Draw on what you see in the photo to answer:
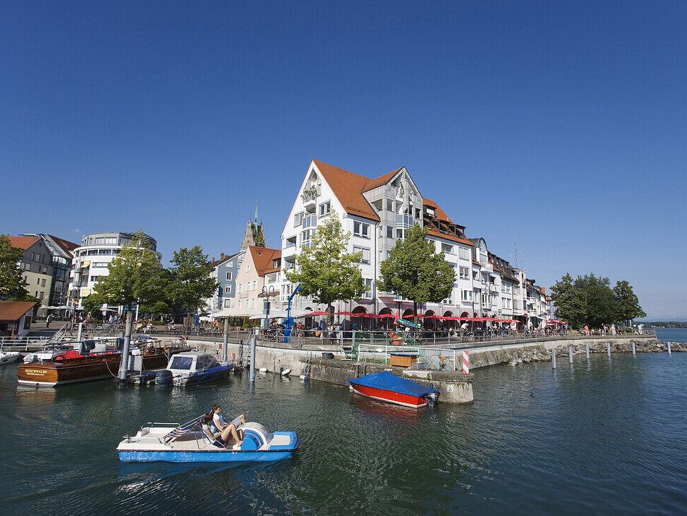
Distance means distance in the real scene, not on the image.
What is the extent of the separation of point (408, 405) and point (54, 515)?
15.7 metres

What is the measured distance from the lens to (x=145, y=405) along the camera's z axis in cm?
2310

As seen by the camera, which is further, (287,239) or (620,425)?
(287,239)

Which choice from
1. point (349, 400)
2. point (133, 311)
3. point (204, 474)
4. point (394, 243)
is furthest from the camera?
point (133, 311)

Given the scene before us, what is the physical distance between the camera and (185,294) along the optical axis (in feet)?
177

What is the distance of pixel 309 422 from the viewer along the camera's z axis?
63.4 feet

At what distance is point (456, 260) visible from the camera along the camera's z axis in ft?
185

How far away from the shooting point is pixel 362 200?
49756mm

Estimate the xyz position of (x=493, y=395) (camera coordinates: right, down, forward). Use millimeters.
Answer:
(9742, 8854, 25929)

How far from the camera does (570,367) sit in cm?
4408

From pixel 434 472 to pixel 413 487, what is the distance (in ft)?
4.95

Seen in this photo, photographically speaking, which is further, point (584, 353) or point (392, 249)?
point (584, 353)

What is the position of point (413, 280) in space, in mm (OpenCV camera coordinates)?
(6974, 2238, 40307)

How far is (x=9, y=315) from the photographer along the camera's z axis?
46.2 metres

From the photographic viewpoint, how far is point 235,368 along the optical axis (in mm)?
35544

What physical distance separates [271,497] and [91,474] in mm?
6188

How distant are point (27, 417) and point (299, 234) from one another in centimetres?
3445

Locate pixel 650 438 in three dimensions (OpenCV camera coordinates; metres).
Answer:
(13.60, 7.96, 17.46)

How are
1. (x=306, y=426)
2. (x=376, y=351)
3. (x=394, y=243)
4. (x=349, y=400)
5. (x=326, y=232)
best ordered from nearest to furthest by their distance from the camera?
(x=306, y=426)
(x=349, y=400)
(x=376, y=351)
(x=326, y=232)
(x=394, y=243)

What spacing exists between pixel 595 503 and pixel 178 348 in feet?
134

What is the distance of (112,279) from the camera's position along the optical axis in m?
51.7

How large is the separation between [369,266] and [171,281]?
27.6m

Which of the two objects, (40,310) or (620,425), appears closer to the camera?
(620,425)
